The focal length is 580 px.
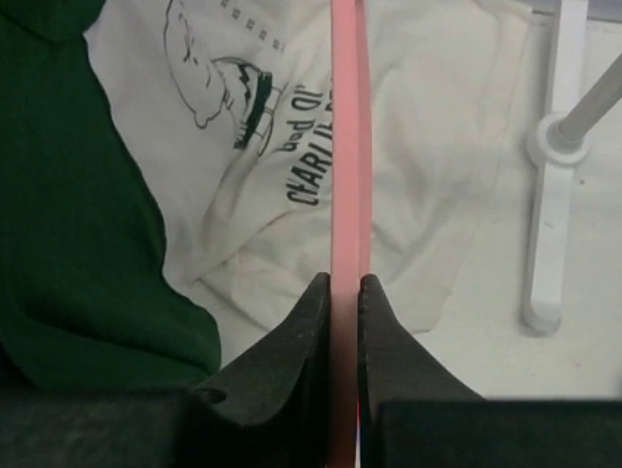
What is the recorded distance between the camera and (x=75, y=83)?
0.27 m

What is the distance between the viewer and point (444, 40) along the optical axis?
1.970ft

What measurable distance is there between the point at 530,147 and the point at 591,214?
0.298 feet

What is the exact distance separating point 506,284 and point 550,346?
2.66 inches

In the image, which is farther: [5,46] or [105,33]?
[105,33]

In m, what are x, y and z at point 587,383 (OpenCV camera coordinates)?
(0.247, 0.134, 0.492)

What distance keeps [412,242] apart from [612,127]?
0.27 meters

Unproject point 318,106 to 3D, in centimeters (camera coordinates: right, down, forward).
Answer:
(0.8, -12.3, 55.4)

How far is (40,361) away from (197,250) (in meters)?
0.25

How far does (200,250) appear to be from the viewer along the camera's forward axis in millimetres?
501

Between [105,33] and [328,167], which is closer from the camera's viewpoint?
[105,33]

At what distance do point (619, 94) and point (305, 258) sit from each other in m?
0.29

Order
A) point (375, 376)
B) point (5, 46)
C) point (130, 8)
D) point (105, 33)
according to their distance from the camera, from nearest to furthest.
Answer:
1. point (375, 376)
2. point (5, 46)
3. point (105, 33)
4. point (130, 8)

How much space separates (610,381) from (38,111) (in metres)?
0.49

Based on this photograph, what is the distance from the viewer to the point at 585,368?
19.51 inches

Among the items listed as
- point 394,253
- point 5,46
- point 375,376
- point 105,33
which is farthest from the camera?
point 394,253

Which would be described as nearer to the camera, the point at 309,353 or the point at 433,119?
the point at 309,353

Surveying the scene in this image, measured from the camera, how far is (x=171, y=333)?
353 mm

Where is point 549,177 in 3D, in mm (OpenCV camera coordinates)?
(231, -55, 534)

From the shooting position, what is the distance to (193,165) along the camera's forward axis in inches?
17.86

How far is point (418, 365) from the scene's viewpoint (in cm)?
8.5

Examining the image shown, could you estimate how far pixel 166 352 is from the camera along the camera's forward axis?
35.1cm

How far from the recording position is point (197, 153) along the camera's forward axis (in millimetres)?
461
